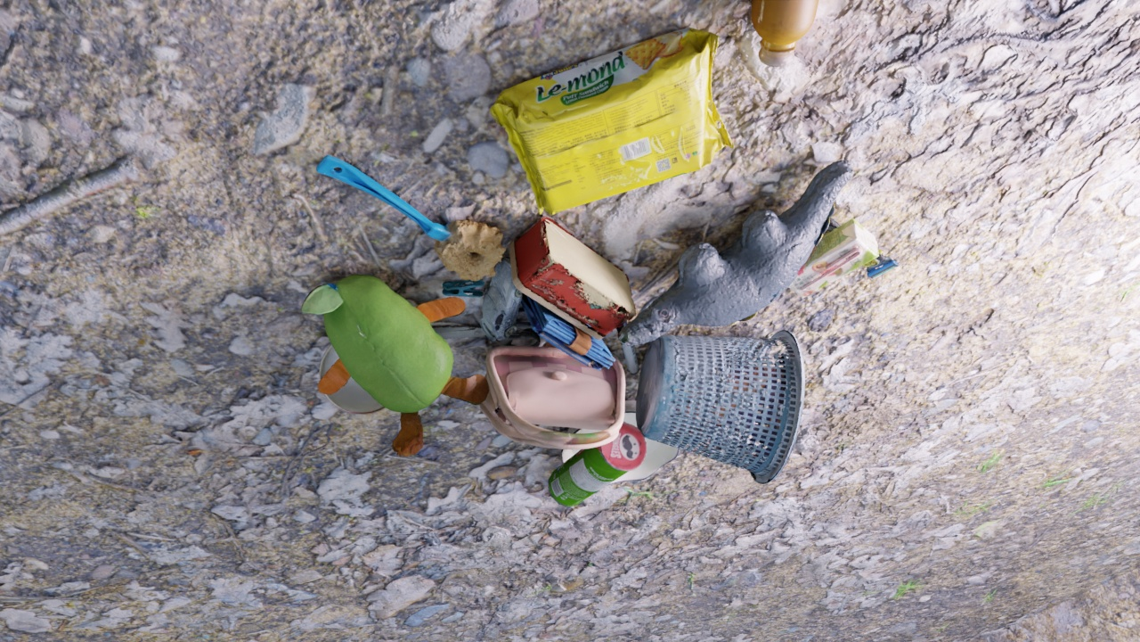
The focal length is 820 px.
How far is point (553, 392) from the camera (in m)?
1.022
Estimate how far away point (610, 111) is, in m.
0.863
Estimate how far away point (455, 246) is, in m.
0.943
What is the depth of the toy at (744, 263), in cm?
105.6
